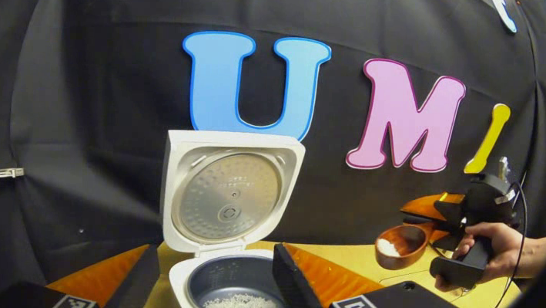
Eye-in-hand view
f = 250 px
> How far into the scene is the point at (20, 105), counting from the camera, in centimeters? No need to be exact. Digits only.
38
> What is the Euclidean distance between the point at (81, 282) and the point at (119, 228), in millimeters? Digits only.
742
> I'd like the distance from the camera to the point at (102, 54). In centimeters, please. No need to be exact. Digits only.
48
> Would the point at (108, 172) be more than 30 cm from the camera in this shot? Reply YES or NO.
YES
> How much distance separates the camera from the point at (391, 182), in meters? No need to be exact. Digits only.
0.66
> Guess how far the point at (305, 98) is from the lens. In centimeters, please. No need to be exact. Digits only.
56
